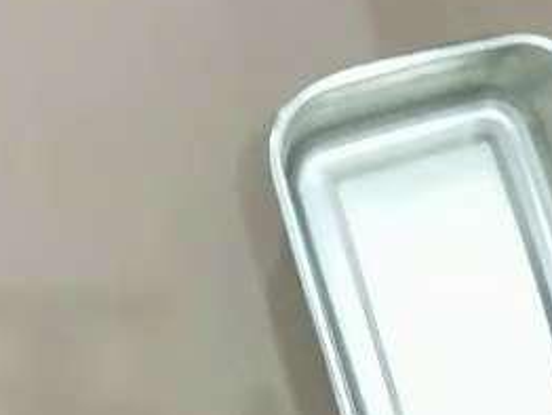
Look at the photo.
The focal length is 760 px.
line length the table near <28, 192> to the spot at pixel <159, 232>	61 mm
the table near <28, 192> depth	322 mm
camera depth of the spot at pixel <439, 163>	322 mm
